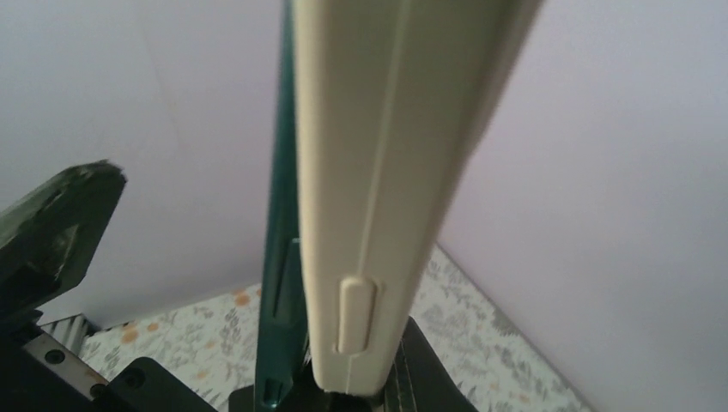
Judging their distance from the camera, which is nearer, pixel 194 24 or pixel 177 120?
pixel 194 24

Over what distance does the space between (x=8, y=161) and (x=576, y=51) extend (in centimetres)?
79.3

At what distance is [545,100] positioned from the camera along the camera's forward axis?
45.1 cm

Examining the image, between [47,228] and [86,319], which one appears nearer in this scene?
[47,228]

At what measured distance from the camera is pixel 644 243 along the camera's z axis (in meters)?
0.379

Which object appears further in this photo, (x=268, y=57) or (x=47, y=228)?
(x=268, y=57)

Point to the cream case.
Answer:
(386, 172)

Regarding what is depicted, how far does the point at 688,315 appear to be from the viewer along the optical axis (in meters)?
0.354

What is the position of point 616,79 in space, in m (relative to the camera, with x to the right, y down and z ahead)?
(0.249, -0.129, 0.362)

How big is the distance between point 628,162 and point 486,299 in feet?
1.247

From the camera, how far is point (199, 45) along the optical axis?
0.569 m

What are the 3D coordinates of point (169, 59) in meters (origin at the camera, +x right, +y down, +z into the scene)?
(-0.303, -0.231, 0.564)

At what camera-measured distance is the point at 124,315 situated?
0.755 m

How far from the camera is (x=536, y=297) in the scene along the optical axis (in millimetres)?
562

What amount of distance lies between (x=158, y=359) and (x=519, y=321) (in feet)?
2.026

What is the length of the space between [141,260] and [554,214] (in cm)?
72.7

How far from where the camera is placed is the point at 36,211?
0.082m

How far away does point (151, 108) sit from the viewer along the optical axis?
0.588 m
